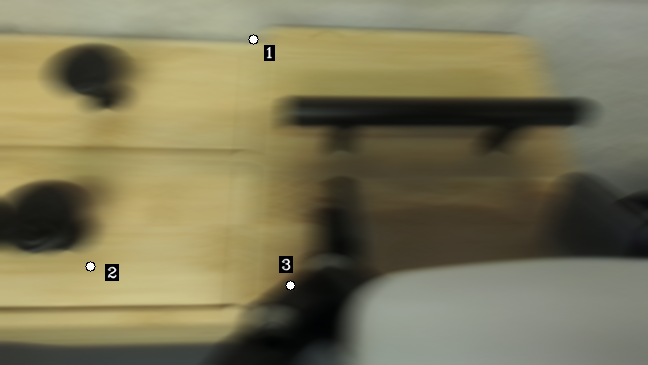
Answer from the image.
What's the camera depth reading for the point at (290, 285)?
105 mm.
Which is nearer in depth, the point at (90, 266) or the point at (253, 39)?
The point at (90, 266).
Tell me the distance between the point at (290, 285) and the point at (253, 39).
172 mm.
